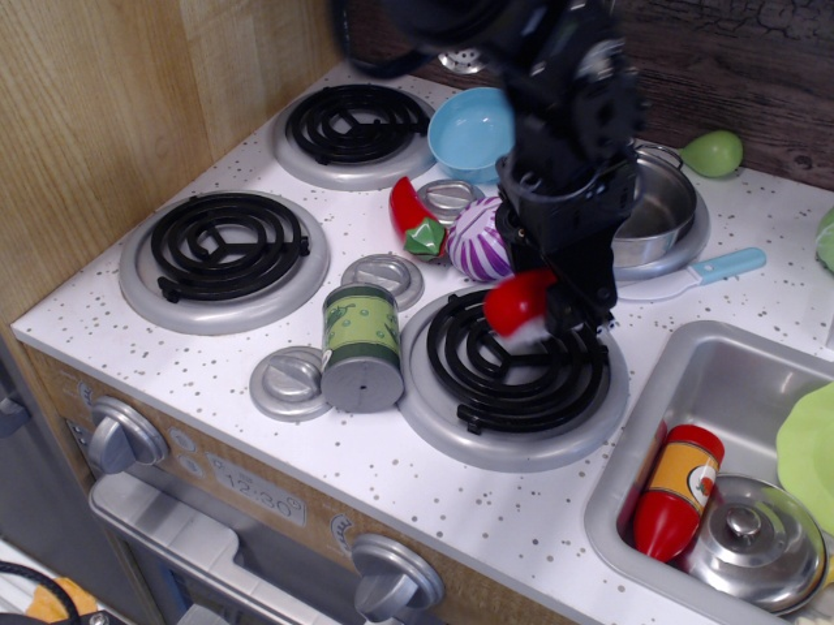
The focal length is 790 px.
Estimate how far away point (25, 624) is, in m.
0.26
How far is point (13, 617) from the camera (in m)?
0.26
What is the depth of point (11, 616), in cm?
26.5
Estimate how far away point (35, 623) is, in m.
0.26
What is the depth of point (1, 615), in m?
0.27
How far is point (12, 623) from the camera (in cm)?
26.3
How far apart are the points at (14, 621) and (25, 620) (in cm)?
0.3
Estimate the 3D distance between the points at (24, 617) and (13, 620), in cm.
0.3
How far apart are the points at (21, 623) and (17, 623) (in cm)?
0.1
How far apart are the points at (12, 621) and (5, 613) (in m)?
0.004
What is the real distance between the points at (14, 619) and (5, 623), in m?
0.003
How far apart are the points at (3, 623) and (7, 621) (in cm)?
0.1
